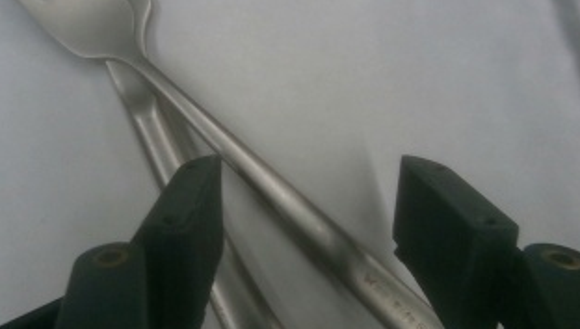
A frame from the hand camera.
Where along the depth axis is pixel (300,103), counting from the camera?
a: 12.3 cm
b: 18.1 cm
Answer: a
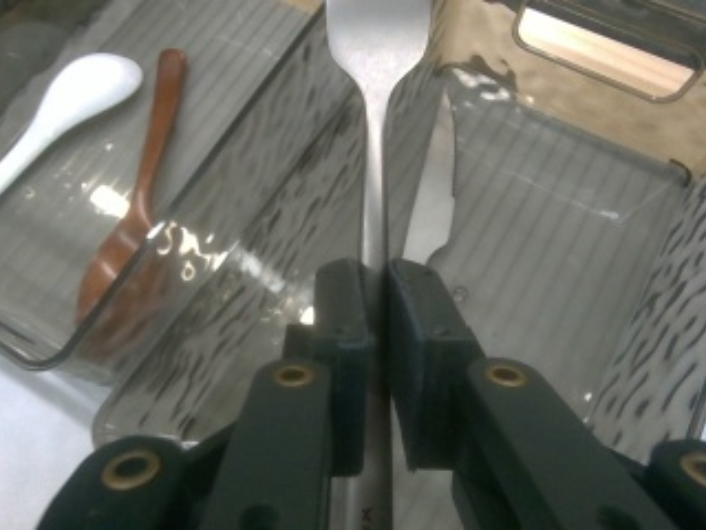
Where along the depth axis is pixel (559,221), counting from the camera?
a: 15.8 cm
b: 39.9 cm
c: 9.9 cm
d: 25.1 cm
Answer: d
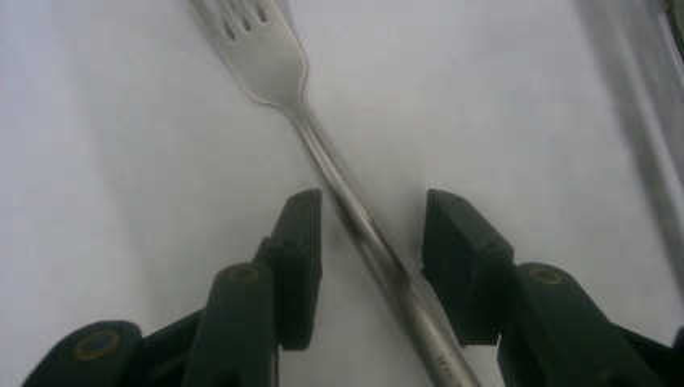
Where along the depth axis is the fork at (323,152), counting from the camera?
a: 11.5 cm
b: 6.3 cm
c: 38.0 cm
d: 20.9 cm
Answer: a
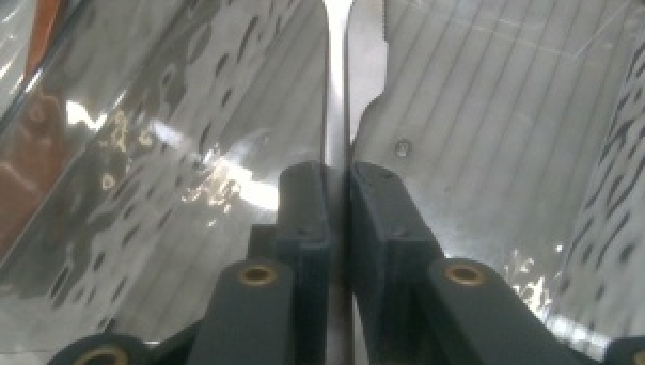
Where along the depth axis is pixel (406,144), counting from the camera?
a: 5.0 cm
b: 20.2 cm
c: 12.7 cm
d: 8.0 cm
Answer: b
